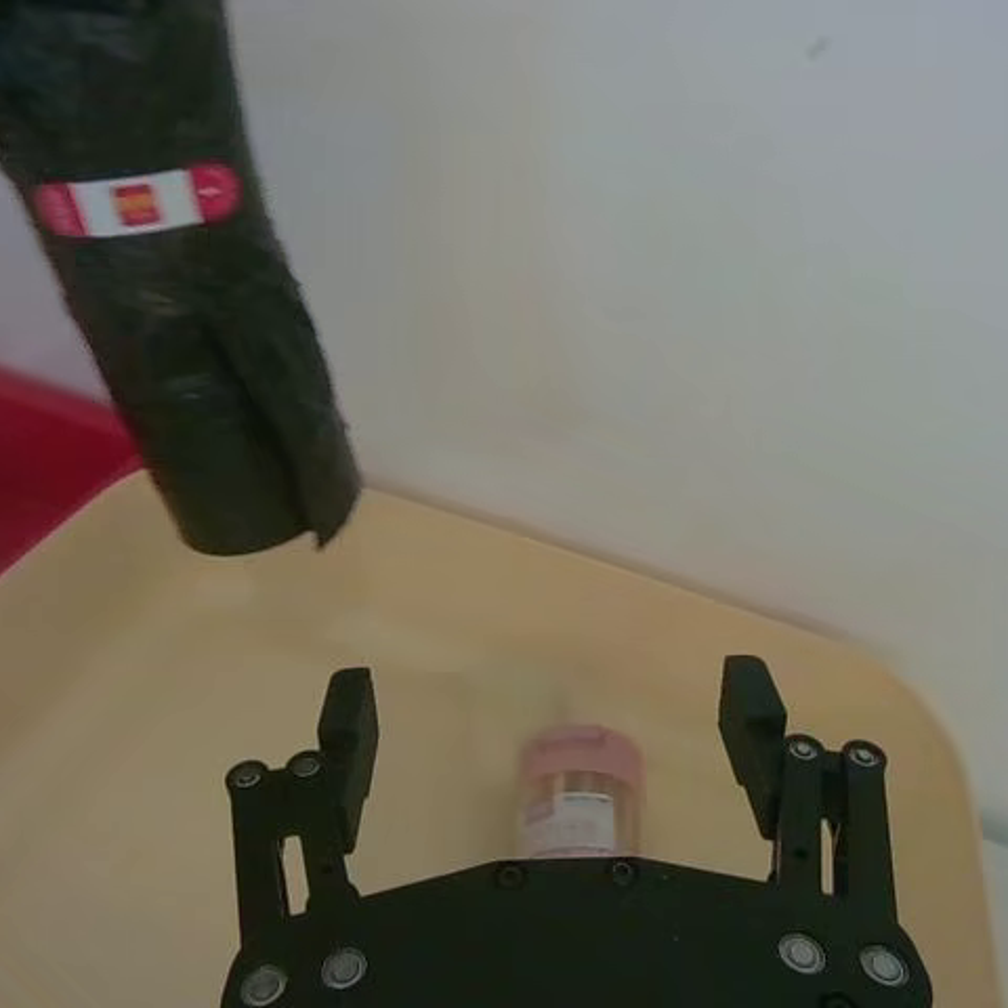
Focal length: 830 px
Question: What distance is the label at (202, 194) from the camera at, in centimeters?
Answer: About 15.1cm from the camera.

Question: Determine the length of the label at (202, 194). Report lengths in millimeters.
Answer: It's 36mm long.

